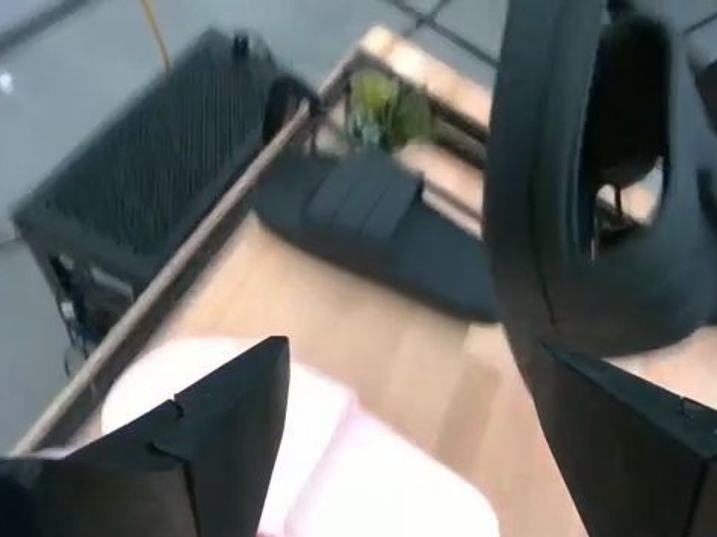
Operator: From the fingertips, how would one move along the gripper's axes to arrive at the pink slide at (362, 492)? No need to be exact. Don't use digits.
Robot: Left by two centimetres, down by seventeen centimetres and forward by thirteen centimetres
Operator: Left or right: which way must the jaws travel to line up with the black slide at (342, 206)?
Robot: Left
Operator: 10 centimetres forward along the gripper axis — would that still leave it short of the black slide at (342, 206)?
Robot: Yes
